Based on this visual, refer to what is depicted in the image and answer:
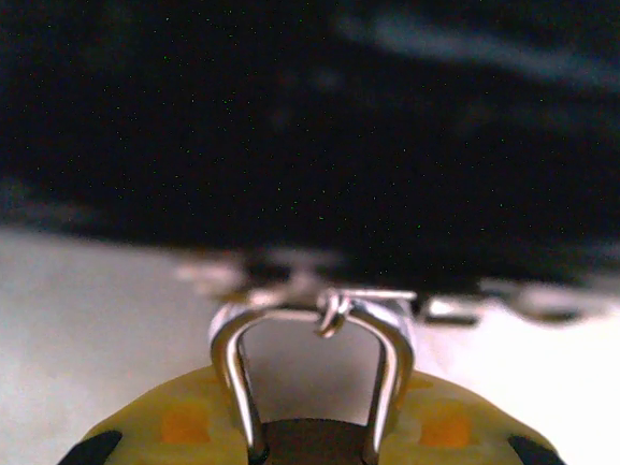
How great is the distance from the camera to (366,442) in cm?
7.1

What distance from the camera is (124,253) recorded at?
93 millimetres

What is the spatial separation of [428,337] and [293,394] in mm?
42

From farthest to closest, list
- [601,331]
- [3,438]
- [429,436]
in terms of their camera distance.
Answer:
1. [601,331]
2. [3,438]
3. [429,436]

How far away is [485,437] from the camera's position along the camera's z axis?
0.063 meters

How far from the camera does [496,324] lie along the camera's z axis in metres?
0.106

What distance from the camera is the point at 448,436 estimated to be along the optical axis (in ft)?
0.212

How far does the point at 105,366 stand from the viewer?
0.092 m

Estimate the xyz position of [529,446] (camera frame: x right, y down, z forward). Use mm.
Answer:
(31, 30, 59)

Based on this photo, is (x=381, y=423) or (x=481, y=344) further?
(x=481, y=344)

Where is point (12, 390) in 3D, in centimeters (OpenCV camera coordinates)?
(-6.4, 3.4, 8.9)

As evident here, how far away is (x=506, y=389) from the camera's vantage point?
0.348 feet

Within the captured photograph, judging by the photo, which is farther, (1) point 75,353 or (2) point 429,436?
(1) point 75,353

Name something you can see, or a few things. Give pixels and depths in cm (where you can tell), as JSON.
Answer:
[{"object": "thin silver U-shaped shackle", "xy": [231, 364], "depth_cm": 6.5}, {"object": "small brass-coloured padlock", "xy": [315, 458]}]

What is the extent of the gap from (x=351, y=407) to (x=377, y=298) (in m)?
0.023

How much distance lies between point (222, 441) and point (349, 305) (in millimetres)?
28

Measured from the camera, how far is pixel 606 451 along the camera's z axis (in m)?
0.110

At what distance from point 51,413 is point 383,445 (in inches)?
2.86
